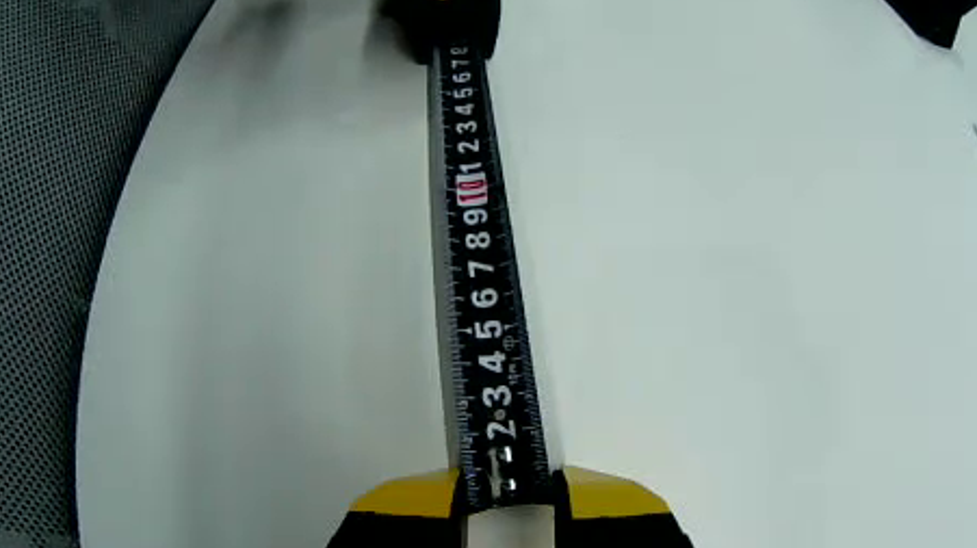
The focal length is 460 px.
the black tape measure at (490, 388) camera range (millimeters):
121
estimated width of the black tape measure at (490, 388) (millimeters):
23
